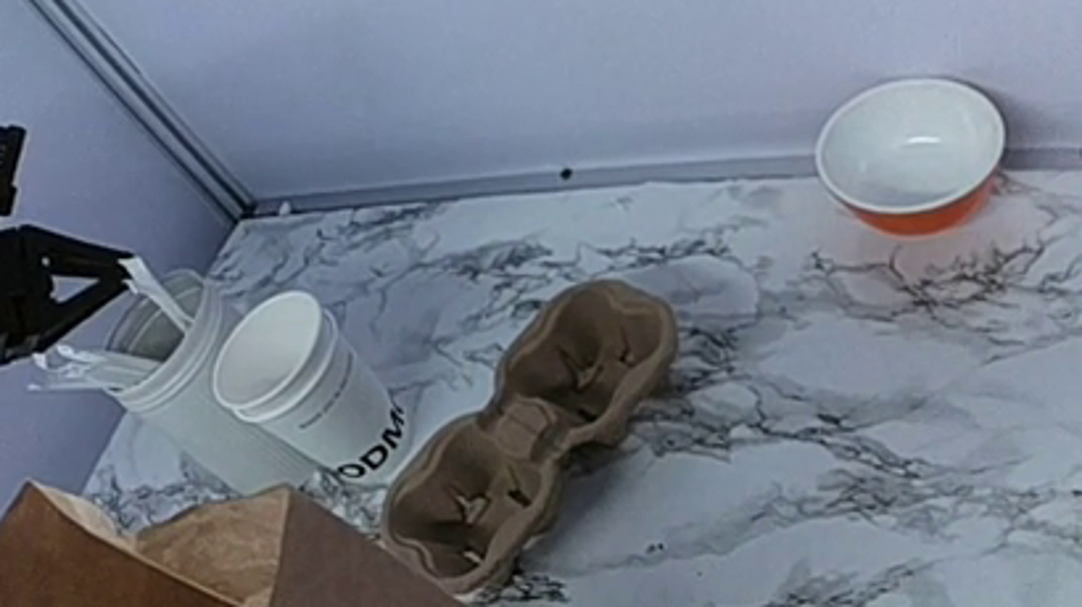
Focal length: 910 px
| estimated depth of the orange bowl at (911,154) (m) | 0.54 |
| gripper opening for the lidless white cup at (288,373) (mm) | 75 |
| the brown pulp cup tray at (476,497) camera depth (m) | 0.55 |
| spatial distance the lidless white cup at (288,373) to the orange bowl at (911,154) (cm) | 42 |
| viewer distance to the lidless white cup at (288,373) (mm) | 549 |
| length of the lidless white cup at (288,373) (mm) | 134 |
